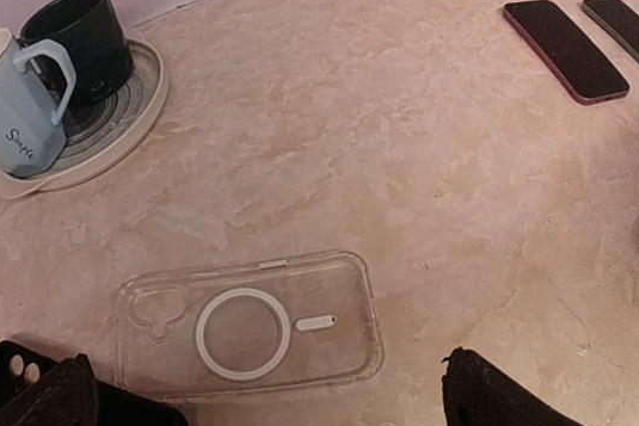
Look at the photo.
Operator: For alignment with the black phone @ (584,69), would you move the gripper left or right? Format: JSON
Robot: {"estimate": "right"}
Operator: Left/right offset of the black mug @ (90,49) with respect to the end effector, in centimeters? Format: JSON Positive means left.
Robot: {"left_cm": 14.8}
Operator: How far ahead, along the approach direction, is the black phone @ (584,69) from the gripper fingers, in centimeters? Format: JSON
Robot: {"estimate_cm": 23.9}
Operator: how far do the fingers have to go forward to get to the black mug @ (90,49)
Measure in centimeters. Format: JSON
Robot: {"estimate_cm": 28.2}
